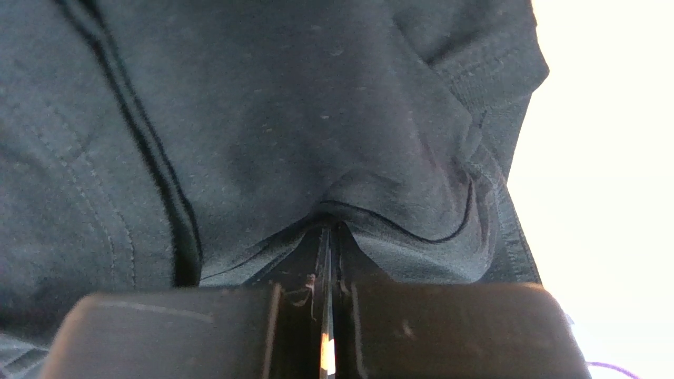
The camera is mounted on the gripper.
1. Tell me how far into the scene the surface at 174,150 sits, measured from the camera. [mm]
121 millimetres, roughly.
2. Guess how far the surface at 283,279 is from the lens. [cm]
Roughly 8 centimetres from the viewpoint.
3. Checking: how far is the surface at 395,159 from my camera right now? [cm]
Looks like 13 centimetres.
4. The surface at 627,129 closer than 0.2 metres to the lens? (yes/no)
yes
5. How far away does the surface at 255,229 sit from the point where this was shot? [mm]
It's roughly 139 millimetres from the lens.
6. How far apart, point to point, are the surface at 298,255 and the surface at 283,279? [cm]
Roughly 2 centimetres in a straight line.
